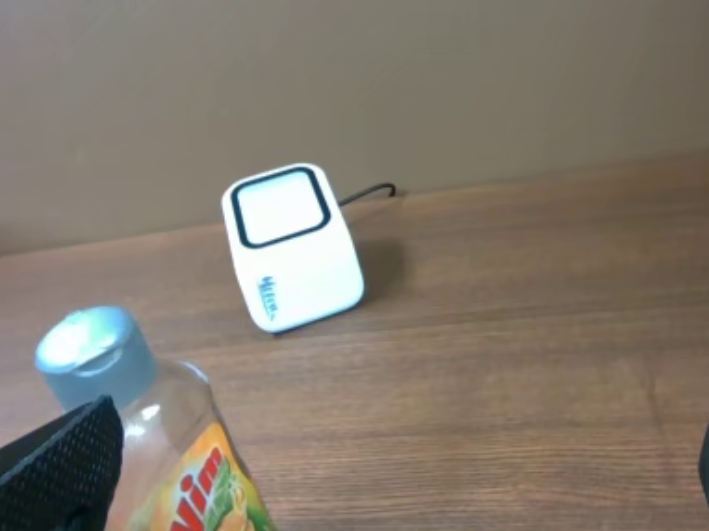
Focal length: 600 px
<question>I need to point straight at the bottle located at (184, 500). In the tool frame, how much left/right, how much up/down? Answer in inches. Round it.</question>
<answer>left by 3 in and down by 4 in</answer>
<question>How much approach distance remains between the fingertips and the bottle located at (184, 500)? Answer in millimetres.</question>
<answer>~74 mm</answer>
